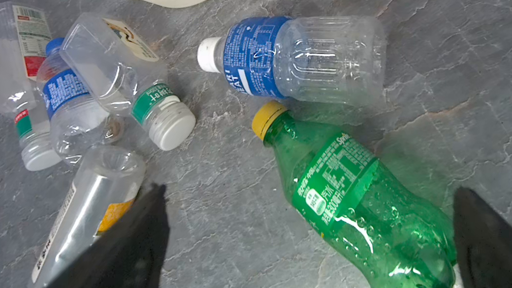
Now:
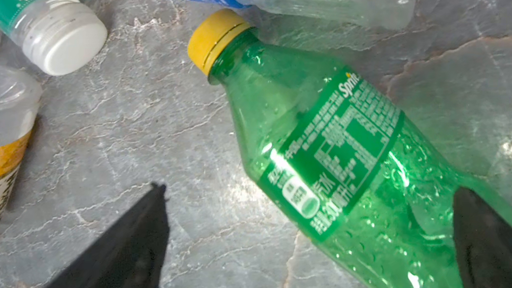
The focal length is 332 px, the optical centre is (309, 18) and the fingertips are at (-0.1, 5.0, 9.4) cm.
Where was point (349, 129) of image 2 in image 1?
[341, 161]
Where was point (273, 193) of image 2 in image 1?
[300, 202]
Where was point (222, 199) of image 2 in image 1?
[268, 241]
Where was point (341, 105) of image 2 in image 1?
[337, 148]
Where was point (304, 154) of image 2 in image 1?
[316, 175]
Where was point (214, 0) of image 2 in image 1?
[268, 93]
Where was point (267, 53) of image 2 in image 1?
[297, 125]
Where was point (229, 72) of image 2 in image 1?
[275, 138]
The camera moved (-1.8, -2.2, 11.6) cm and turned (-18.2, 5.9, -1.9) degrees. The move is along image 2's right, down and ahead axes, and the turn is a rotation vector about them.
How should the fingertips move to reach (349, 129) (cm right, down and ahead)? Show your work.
Same point in image 1: (341, 161)
Lens distortion: small, but non-square pixels can throw off triangulation
Depth ≈ 12.0 cm
Right of the camera ≈ 1.4 cm
Down from the camera ≈ 3.8 cm
Offset = (right, down, depth) − fingertips = (1.4, 3.8, 12.0) − (-0.1, 5.0, 9.4) = (1.5, -1.2, 2.6) cm
Is that point where the fingertips would close? no
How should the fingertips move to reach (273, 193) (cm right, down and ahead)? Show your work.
Same point in image 1: (300, 202)
Lens distortion: small
Corrected for the turn = (300, 202) rotated by (18.2, -5.9, 1.9) degrees = (264, 81)
Parallax in y = 81 − 193 = -112 px
Pixels from centre = 81 − 18 = 63 px
Depth = (focal length × move down − pixels from centre × move ahead) / parallax = (332 × (-2.2) − 63 × 11.6) / (-112) = (-730.4 − 730.8) / (-112) = -1461.2 / (-112) = 13.0 cm
Right of the camera ≈ -1.4 cm
Down from the camera ≈ 6.4 cm
Offset = (right, down, depth) − fingertips = (-1.4, 6.4, 13.0) − (-0.1, 5.0, 9.4) = (-1.3, 1.4, 3.6) cm
Is that point where the fingertips would close? no
